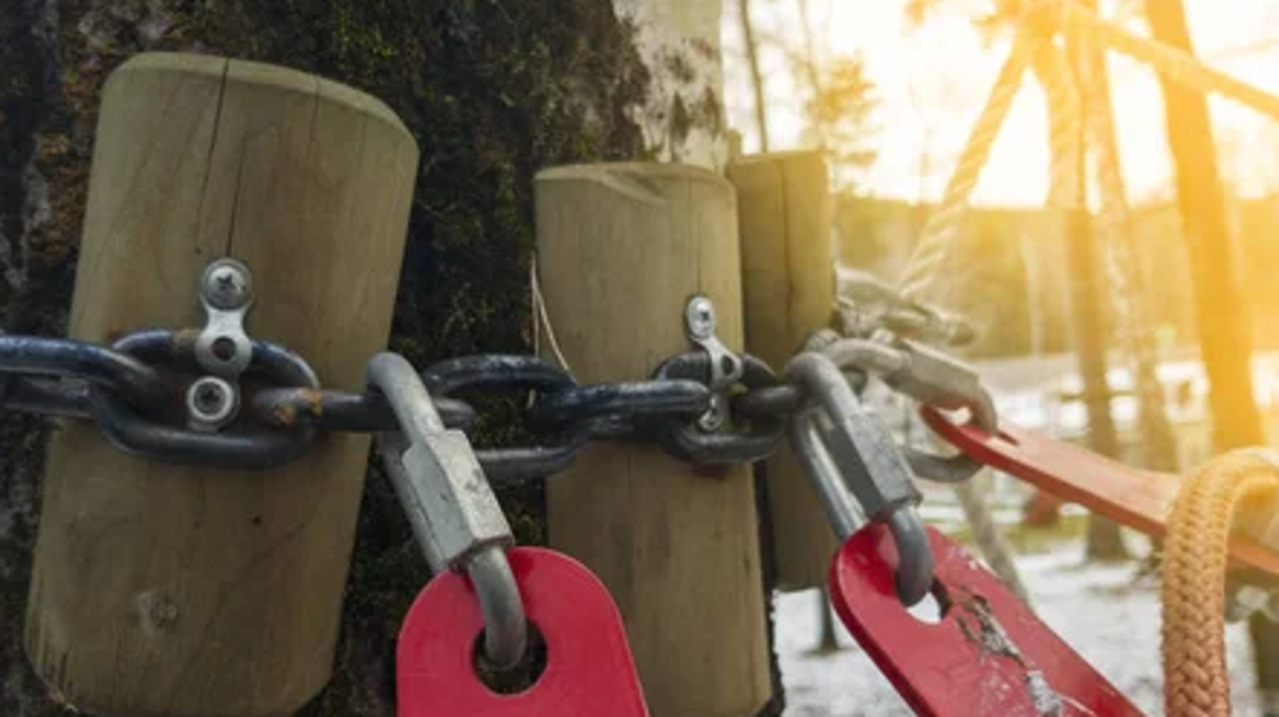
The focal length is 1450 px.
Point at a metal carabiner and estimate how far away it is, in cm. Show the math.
Position in the image: (449, 504)
Endpoints: (380, 354), (522, 657)
Size in pixels = √((522 − 380)² + (657 − 354)²) = 335 px
True size ≈ 9.2 cm
Depth = focal length × true size / size in pixels = 1450 × 9.2 / 335 = 39.8 cm
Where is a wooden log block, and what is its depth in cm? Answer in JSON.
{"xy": [209, 536], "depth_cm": 42.7}
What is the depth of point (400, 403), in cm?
40.9
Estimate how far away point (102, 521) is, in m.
0.428
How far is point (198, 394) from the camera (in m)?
0.418
